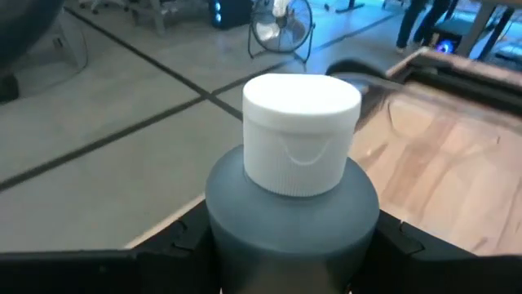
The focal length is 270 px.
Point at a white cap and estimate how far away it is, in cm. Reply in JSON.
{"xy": [302, 107], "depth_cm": 5.9}
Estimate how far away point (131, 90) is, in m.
2.058
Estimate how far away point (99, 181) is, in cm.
137.0
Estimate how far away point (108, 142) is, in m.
1.597
